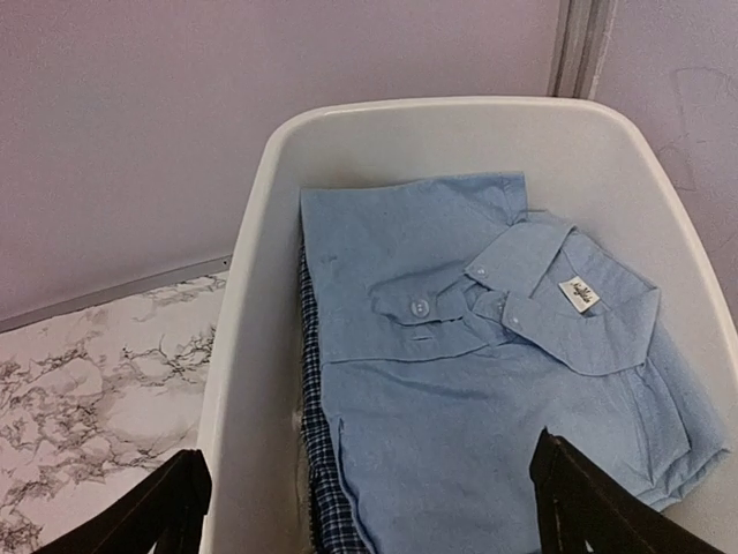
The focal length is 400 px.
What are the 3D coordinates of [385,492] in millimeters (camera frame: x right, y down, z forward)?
(12, 97, 158)

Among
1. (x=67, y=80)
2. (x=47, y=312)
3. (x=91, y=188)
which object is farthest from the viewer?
(x=47, y=312)

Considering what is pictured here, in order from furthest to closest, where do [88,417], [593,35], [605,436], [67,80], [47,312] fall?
[47,312], [88,417], [593,35], [67,80], [605,436]

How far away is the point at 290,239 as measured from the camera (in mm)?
270

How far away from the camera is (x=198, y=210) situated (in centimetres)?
38.1

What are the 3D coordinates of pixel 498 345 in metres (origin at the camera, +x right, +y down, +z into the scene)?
(0.084, 0.043, 0.227)

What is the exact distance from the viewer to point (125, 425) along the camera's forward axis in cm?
34.0

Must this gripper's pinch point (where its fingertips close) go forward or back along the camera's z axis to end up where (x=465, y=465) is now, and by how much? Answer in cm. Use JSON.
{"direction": "forward", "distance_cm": 7.6}

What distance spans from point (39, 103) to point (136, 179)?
12.2 centimetres

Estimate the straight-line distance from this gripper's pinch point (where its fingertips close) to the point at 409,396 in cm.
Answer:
10.5

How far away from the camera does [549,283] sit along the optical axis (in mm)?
272

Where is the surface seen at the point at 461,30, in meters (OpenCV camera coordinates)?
(0.083, -0.197, 0.274)

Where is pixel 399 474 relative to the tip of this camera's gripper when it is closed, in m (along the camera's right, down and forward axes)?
(0.017, 0.039, 0.070)

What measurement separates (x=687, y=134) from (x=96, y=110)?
46.2cm

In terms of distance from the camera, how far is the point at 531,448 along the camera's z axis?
0.177 m

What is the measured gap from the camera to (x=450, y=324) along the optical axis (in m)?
0.242

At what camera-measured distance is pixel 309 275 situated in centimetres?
25.0

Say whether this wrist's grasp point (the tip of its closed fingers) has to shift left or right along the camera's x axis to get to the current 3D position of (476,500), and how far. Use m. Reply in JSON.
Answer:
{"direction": "right", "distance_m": 0.053}

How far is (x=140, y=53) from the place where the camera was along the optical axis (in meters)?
0.236

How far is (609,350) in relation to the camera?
0.218 m

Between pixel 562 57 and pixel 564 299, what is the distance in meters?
0.220

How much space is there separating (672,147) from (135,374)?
540 mm

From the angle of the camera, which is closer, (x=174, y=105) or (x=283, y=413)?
(x=283, y=413)

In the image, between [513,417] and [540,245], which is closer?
[513,417]

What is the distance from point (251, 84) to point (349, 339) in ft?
0.711

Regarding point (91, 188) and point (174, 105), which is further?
point (91, 188)

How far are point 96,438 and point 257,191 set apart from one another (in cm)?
32.7
